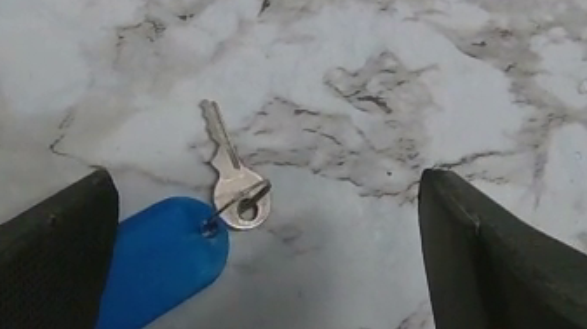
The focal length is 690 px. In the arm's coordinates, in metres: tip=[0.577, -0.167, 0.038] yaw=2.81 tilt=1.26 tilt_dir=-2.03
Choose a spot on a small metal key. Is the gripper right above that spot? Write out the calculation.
Small metal key: at (242, 206)
Spot straight below the gripper: (243, 202)
Error right in the picture ≈ -0.001 m
Error up in the picture ≈ -0.001 m
Picture right, in the arm's axes = (cos(yaw), sin(yaw)) = (cos(2.81), sin(2.81)) = (-0.946, 0.326)
Picture up, in the arm's axes = (-sin(yaw), cos(yaw)) = (-0.326, -0.946)
Move = error right × picture right + error up × picture up = -0.001 × (-0.946, 0.326) + (-0.001) × (-0.326, -0.946) = (0.001, 0.001) m
Goal = tip + move = (0.577, -0.167) + (0.001, 0.001) = (0.578, -0.166) m
Length of the move = √(0.001² + 0.001²) = 0.001 m
Lined up (within 0.02 m)? 0.001 < 0.02, so yes
